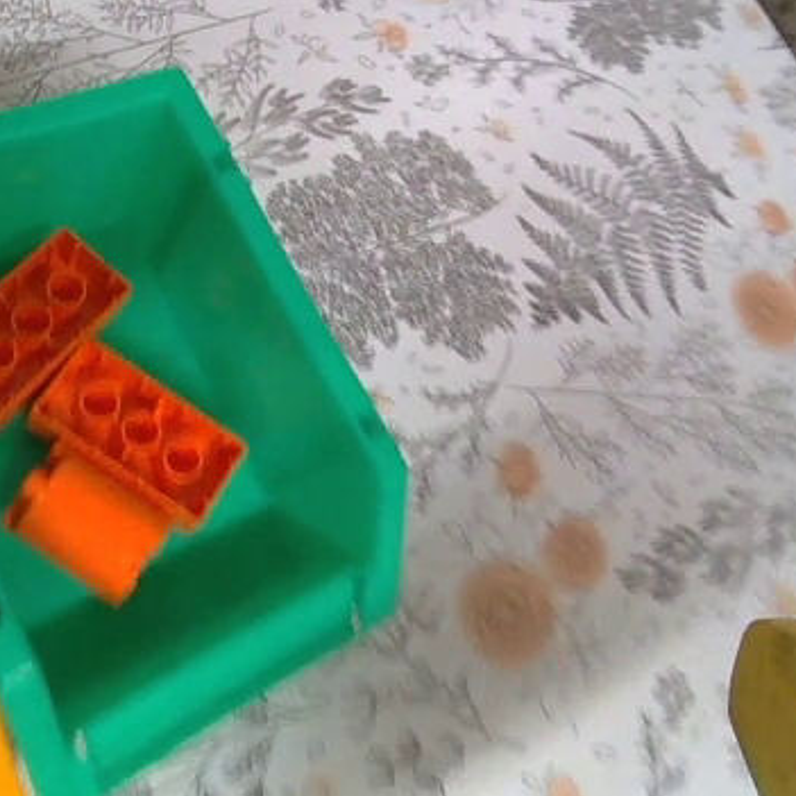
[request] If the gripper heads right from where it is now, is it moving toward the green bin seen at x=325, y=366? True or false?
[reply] True
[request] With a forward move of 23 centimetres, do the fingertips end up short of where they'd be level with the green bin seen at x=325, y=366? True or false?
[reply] False
